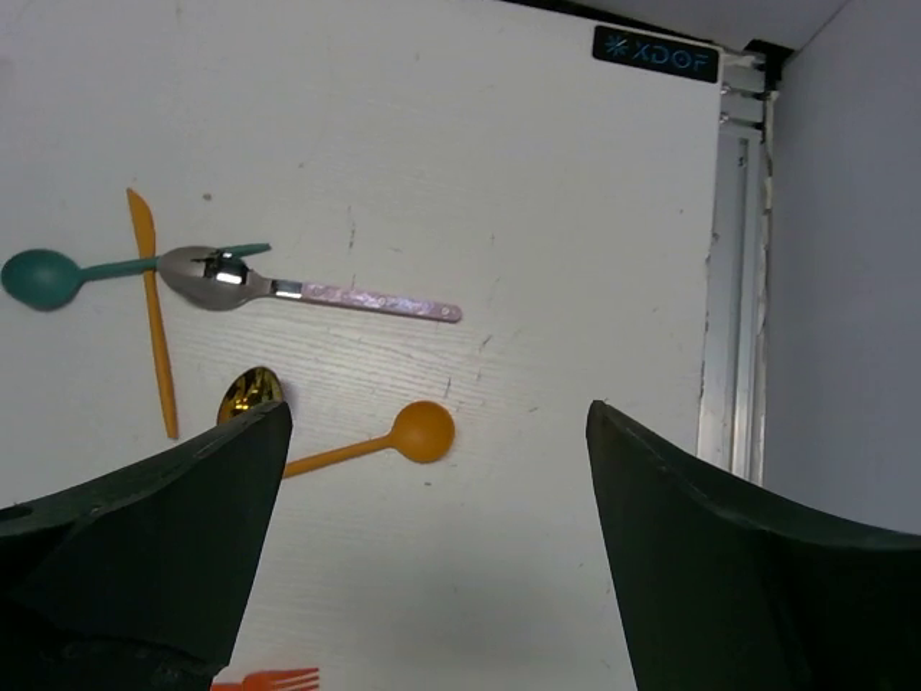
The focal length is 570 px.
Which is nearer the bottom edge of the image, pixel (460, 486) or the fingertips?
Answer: pixel (460, 486)
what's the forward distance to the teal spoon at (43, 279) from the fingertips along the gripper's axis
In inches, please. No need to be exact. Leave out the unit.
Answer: 8
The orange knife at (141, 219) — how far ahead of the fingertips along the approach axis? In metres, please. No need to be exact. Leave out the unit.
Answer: 0.25
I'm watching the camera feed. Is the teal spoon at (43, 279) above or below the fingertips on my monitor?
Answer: above
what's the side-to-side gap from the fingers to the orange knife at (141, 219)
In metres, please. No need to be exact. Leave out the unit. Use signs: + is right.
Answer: -0.23
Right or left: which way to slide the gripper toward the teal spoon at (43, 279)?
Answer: left
